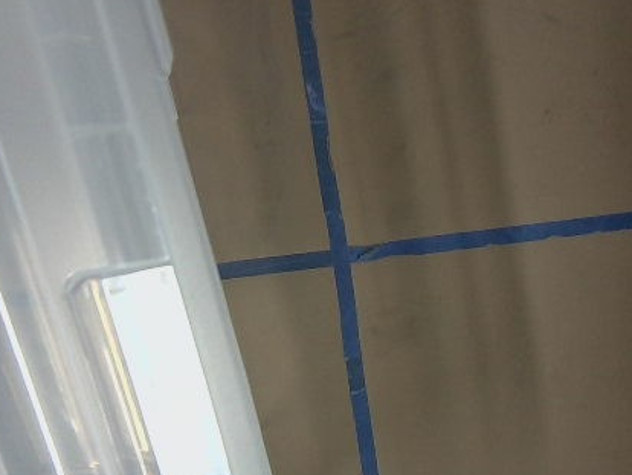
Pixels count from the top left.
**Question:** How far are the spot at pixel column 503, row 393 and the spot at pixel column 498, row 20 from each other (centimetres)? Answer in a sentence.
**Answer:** From the spot at pixel column 503, row 393 to the spot at pixel column 498, row 20 it is 21.3 cm.

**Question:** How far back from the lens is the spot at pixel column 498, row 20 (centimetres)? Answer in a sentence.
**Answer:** The distance between the lens and the spot at pixel column 498, row 20 is 37.5 cm.

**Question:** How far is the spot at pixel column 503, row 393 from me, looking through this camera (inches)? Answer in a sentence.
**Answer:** From the viewpoint of this photo, the spot at pixel column 503, row 393 is 16.3 in away.

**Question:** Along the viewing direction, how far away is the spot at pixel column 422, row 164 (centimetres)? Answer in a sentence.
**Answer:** Seen from the camera, the spot at pixel column 422, row 164 lies at a depth of 39.3 cm.

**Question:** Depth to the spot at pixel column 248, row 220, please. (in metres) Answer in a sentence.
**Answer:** The camera is separated from the spot at pixel column 248, row 220 by 0.409 m.

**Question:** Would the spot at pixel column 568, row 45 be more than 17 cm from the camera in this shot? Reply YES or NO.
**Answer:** YES

